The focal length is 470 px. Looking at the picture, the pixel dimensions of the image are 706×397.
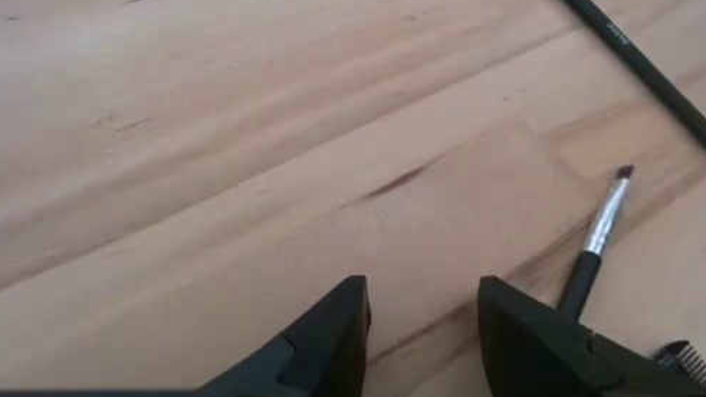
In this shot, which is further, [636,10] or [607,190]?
[636,10]

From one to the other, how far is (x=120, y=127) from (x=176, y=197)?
2.7 cm

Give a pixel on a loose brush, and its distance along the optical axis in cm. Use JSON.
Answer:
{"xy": [600, 239], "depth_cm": 11.3}

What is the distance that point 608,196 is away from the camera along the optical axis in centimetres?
12.2

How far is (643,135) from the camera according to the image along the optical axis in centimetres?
13.5

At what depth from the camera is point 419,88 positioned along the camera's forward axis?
0.457ft

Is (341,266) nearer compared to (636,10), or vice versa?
(341,266)

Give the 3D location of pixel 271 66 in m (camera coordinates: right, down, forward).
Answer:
(-0.024, -0.039, 0.140)

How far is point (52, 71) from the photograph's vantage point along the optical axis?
0.439 ft

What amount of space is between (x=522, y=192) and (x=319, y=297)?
6.0 centimetres

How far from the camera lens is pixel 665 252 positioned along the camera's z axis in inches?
4.53

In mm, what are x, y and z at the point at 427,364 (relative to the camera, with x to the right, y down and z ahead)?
(16, 36, 98)

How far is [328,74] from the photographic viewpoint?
0.140 m

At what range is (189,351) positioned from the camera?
97 millimetres

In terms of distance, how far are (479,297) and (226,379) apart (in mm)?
59

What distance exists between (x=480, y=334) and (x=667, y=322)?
4.8 centimetres

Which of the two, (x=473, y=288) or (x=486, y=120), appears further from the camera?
(x=486, y=120)

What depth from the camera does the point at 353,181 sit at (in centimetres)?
12.0
